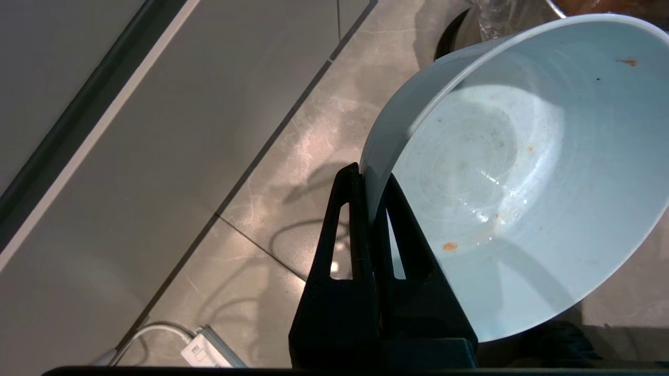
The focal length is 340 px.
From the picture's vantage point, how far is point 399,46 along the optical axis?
2.065 feet

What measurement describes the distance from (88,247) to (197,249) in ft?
1.141

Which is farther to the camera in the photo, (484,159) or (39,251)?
(39,251)

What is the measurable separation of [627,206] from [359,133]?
1.598ft

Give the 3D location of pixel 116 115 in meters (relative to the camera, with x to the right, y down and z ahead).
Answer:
(-0.142, -0.052, 0.219)

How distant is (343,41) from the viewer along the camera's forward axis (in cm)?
62.5

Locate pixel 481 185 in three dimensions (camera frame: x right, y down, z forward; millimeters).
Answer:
(87, -5, 197)

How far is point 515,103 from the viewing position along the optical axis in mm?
173

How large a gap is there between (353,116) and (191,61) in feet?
1.333

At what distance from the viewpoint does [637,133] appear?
154 millimetres

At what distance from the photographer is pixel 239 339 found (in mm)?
623

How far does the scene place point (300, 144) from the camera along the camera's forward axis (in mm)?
631

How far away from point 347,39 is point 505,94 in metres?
0.519

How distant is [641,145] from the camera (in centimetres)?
15.5

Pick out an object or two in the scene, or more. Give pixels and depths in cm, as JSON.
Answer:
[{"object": "dish", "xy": [522, 172], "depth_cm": 19.3}]

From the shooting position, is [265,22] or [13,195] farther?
[265,22]

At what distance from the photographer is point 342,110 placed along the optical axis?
2.065 ft
